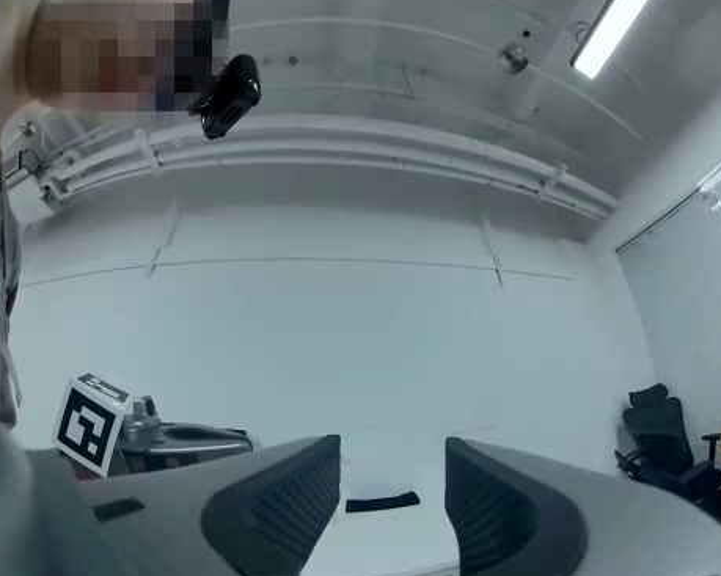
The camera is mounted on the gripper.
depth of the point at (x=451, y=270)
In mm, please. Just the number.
1545

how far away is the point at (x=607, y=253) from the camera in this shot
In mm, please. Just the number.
1612

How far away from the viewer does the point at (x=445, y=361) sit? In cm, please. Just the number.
124.5

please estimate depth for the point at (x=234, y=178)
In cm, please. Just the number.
183.1

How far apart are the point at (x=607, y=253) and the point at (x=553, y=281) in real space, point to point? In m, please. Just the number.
0.827

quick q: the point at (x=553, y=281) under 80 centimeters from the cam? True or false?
false

